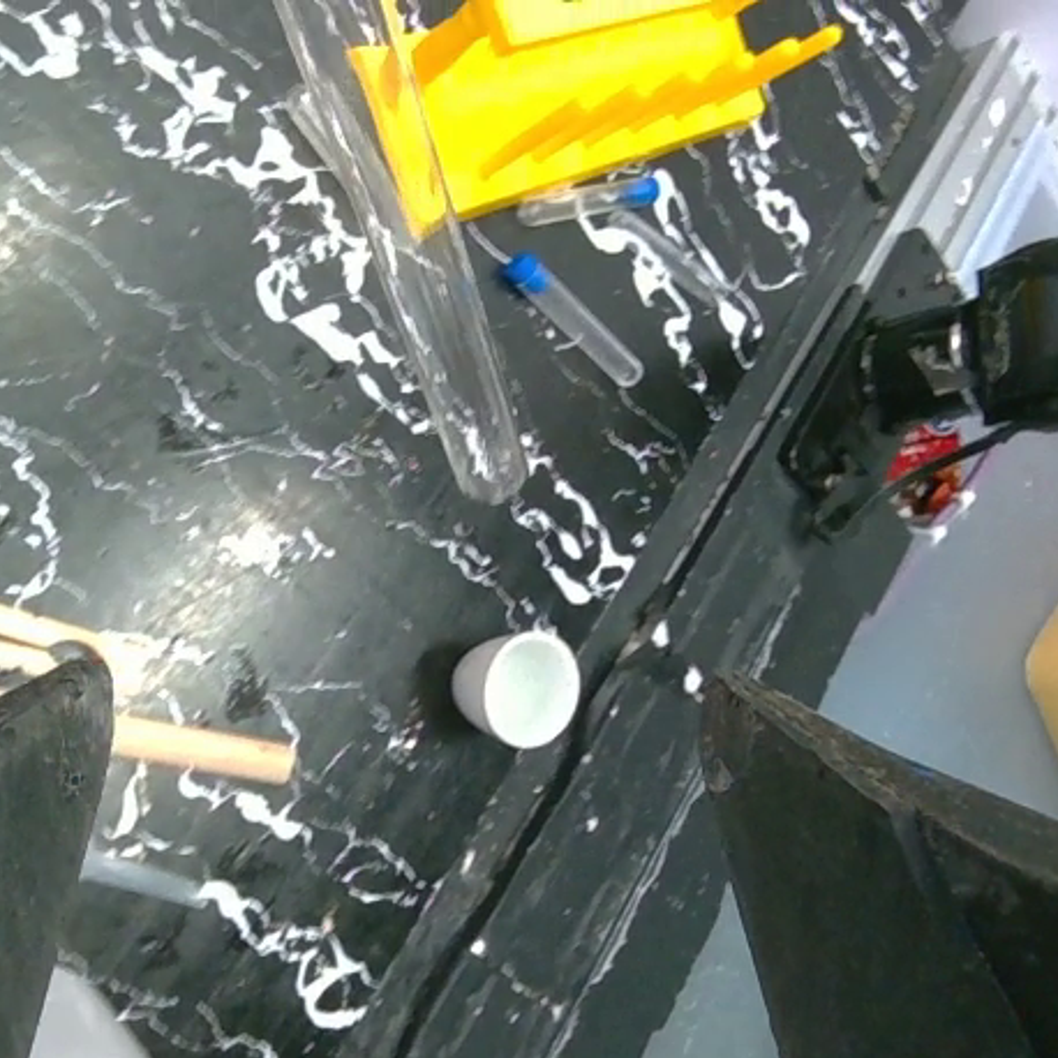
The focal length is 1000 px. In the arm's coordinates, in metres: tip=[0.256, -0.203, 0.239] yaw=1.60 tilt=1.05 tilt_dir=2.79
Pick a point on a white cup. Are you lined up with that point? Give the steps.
White cup: pixel (518, 680)
Going straight down, the gripper lands at: (52, 651)
Gap right in the picture ≈ 0.167 m
Gap up in the picture ≈ -0.013 m
Picture right, in the arm's axes = (cos(yaw), sin(yaw)) = (cos(1.60), sin(1.60)) = (-0.029, 1.000)
Picture up, in the arm's axes = (-sin(yaw), cos(yaw)) = (-1.000, -0.029)
Move = gap right × picture right + gap up × picture up = 0.167 × (-0.029, 1.000) + (-0.013) × (-1.000, -0.029) = (0.008, 0.167) m
New position = tip + move = (0.256, -0.203) + (0.008, 0.167) = (0.264, -0.036) m
Length of the move = √(0.008² + 0.167²) = 0.167 m
Lined up (within 0.02 m)? 0.167 ≥ 0.02, so no
